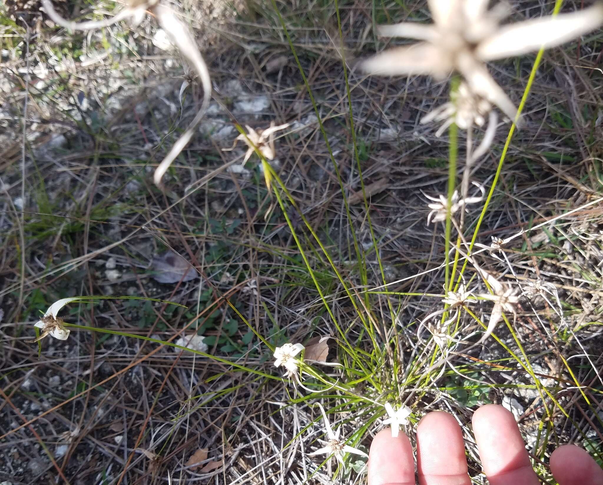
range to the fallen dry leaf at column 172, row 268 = 0.430 m
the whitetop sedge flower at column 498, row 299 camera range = 0.237 m
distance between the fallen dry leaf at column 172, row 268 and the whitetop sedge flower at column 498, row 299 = 0.276 m
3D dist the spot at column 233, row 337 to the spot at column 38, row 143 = 0.284 m
